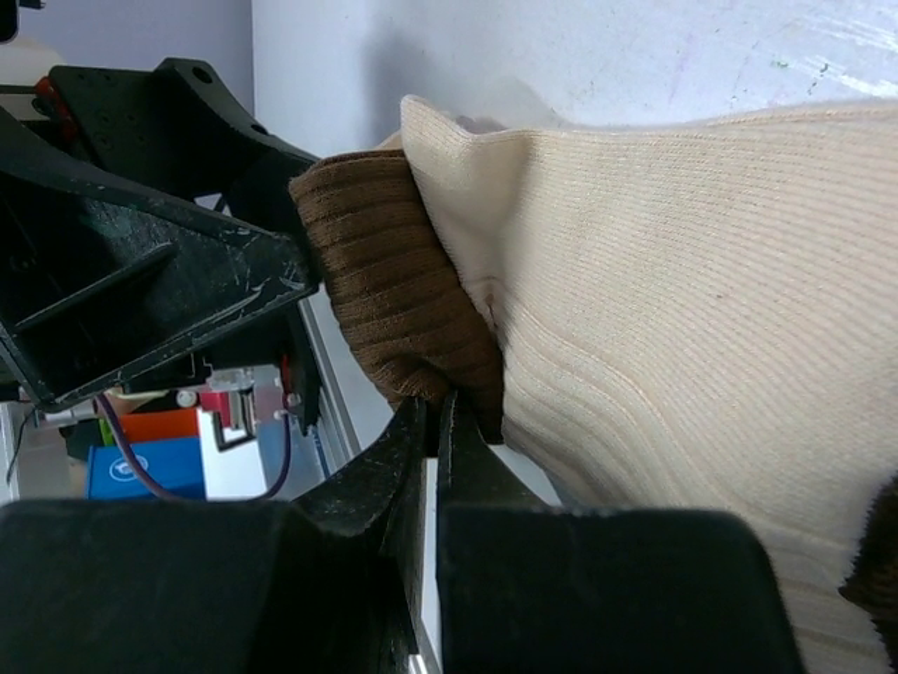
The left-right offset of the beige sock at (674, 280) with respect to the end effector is four centimetres right.
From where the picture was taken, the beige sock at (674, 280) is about nine centimetres away.
